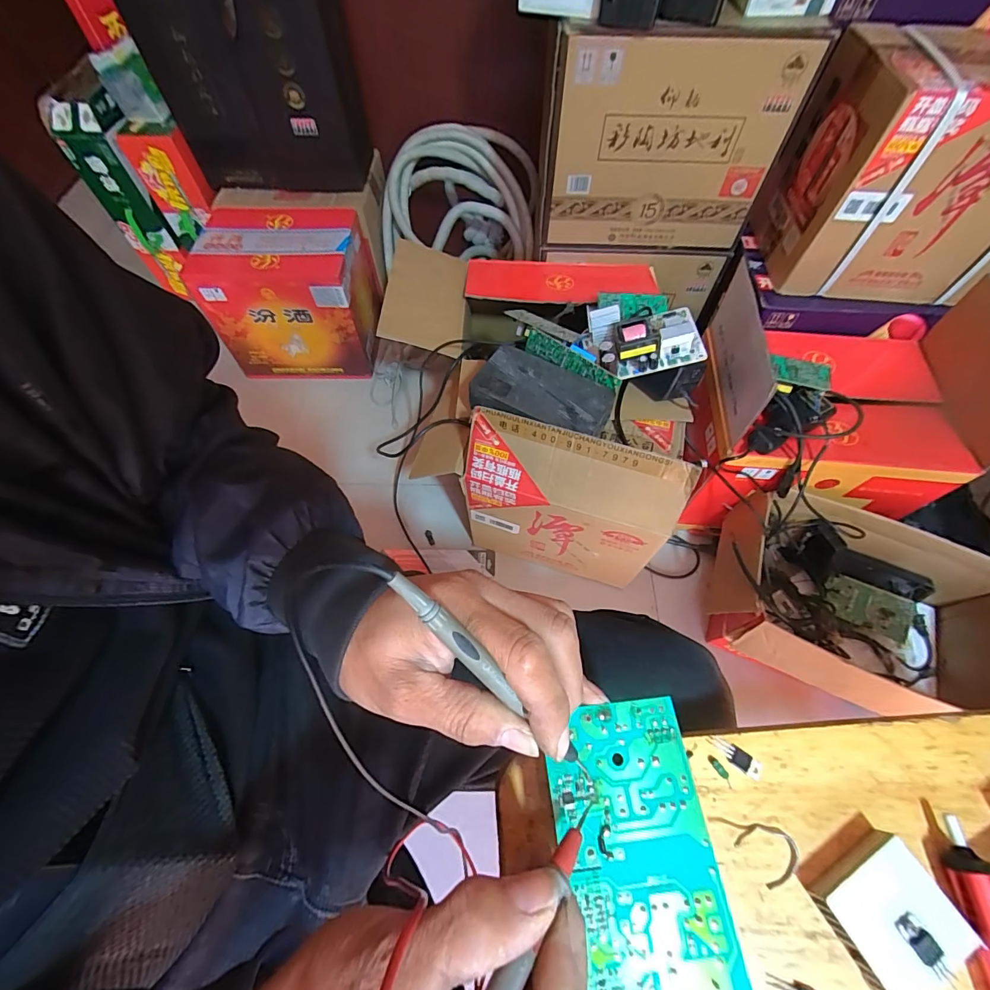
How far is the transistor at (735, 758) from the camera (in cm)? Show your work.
Endpoints: (712, 738), (760, 774)
Real size ~ 3.5 cm
Size in the image = sqrt((760 - 712)**2 + (774 - 738)**2) = 60 px
Focal length ~ 440 px
Depth = focal length * real size / size in the image = 440 * 3.5 / 60 = 25.7 cm
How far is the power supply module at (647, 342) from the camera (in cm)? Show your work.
Endpoints: (588, 344), (703, 343)
Real size ~ 17.0 cm
Size in the image = sqrt((703 - 588)**2 + (344 - 343)**2) = 115 px
Depth = focal length * real size / size in the image = 440 * 17.0 / 115 = 65.0 cm
